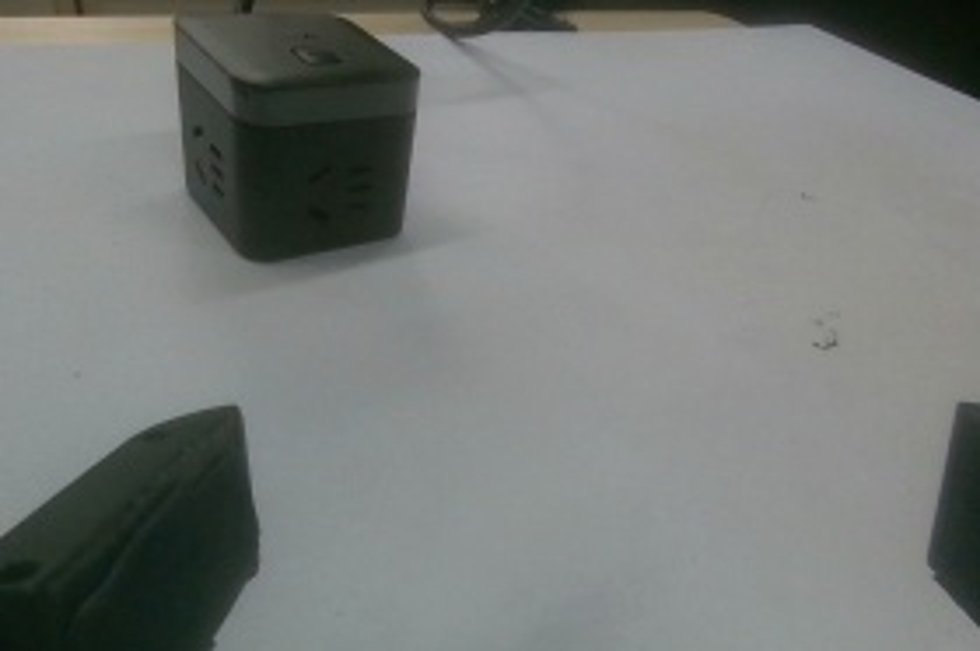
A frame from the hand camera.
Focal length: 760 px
Question: How broad is the cube, in centimeters?
Answer: approx. 7 cm

Question: depth from camera for the cube
Measure in centimeters.
Answer: approx. 22 cm

